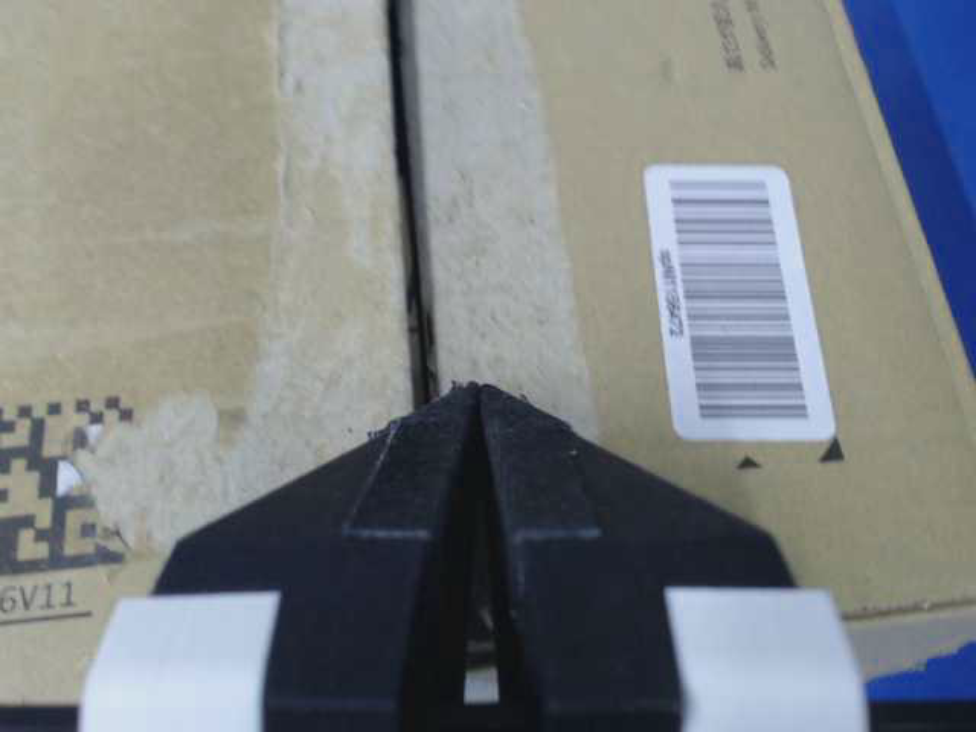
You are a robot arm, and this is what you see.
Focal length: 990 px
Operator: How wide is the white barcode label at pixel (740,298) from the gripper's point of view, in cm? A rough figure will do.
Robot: The width across the white barcode label at pixel (740,298) works out to 3 cm.
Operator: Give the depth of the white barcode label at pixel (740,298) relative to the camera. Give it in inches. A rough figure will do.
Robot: The camera sees the white barcode label at pixel (740,298) at a depth of 7 in.
